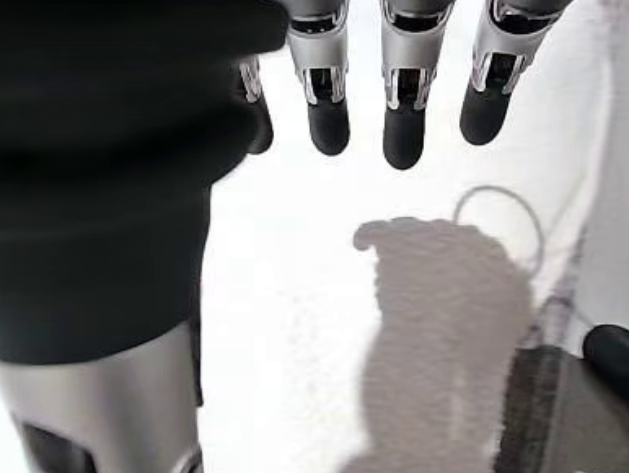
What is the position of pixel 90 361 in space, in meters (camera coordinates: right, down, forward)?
(-0.027, 0.015, 0.062)

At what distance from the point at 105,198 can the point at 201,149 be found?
0.46 inches

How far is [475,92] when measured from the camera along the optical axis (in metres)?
0.166

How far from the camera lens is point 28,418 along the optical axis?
66mm

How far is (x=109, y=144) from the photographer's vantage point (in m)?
0.053

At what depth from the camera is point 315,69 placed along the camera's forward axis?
0.525 ft

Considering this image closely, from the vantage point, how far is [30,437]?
68 millimetres

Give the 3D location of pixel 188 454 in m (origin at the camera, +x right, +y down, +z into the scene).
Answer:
(-0.019, 0.034, 0.077)

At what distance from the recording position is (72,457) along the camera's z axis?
68mm

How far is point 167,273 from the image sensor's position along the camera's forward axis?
63mm

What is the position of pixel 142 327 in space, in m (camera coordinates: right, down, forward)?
(-0.021, 0.011, 0.064)

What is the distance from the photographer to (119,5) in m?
0.047

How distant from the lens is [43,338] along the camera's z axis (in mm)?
60

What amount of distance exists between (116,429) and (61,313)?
0.78 inches

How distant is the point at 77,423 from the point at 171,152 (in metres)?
0.038

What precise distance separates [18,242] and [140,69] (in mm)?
21

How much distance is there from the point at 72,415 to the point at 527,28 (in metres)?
0.123
